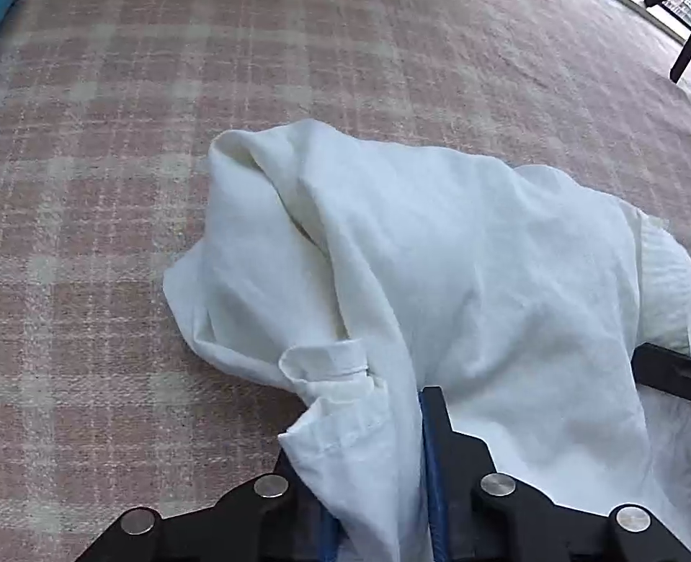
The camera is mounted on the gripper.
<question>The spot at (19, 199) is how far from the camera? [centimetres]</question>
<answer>14.2 centimetres</answer>
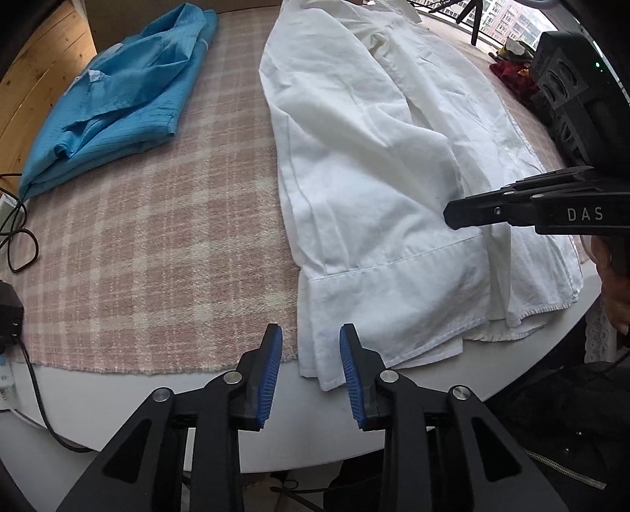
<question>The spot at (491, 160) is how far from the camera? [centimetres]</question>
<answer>15.2 centimetres</answer>
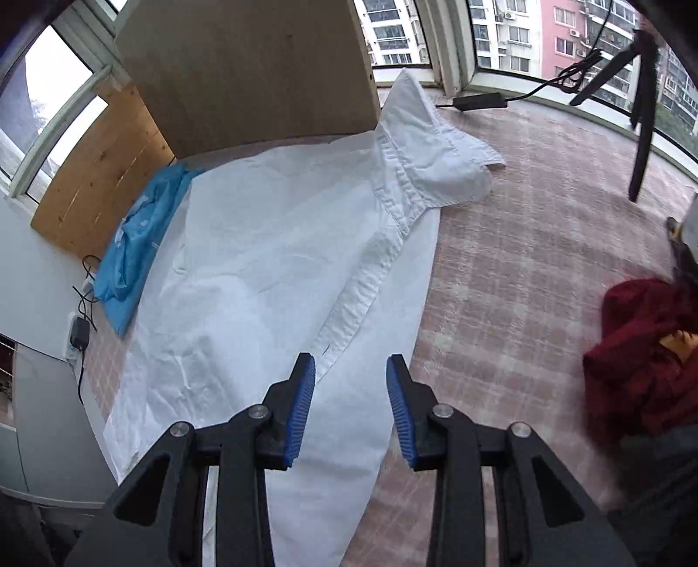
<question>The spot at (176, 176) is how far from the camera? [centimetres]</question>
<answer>36.6 centimetres</answer>
